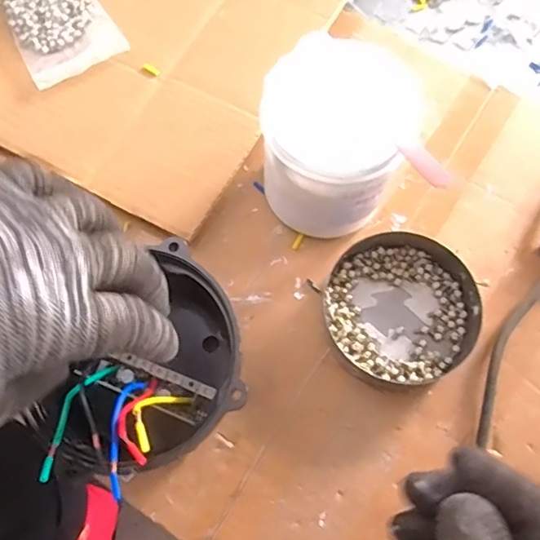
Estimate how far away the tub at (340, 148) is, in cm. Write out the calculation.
Opposite edges: (323, 31), (323, 238)
Actual size ≈ 14.2 cm
Size in the image = 238 − 31 = 207 px
Focal length ≈ 550 px
Distance from the camera = focal length × actual size ÷ size in the image = 550 × 14.2 ÷ 207 = 37.7 cm
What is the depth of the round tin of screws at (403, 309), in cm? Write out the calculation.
Opposite edges: (323, 309), (482, 309)
Actual size ≈ 11.2 cm
Size in the image = 482 − 323 = 159 px
Distance from the camera = focal length × actual size ÷ size in the image = 550 × 11.2 ÷ 159 = 38.7 cm
